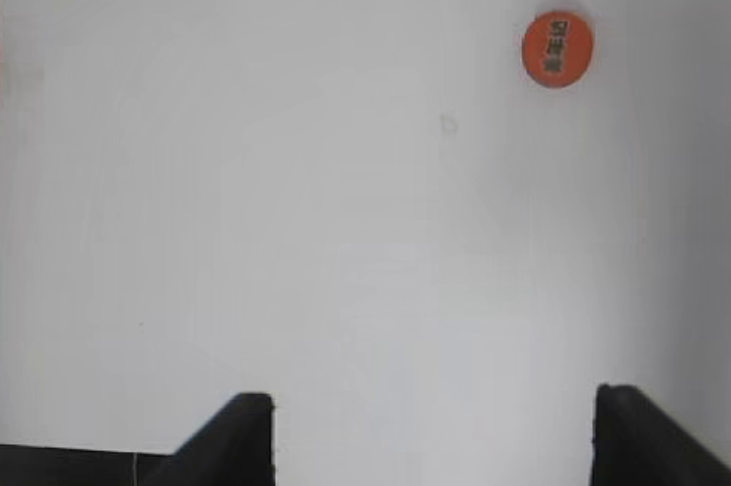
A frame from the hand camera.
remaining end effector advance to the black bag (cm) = Not in view
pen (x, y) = Not in the image
